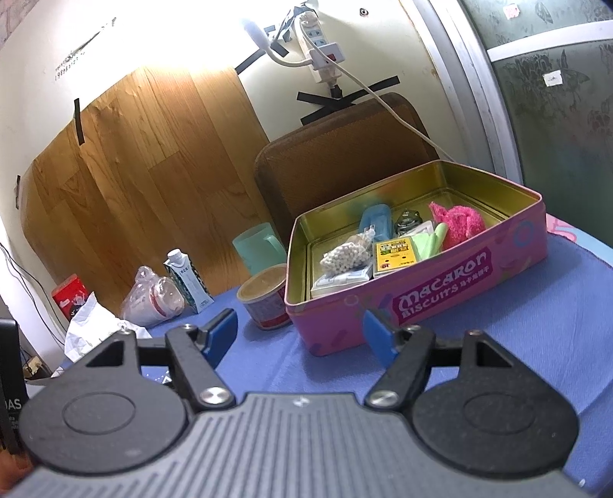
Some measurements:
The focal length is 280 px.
Camera-to-surface at <104, 205> range? Use mm. A rough figure will do.
568
Distance, the surface at <193, 33> to the surface at <184, 167>? Use mm. A rough figure will do.
303
camera to the surface at <131, 365> distance pls
Use mm. A rough figure will do.
65
Depth estimate for the surface at <195, 77>, please. Use mm. A rough figure will do.
487
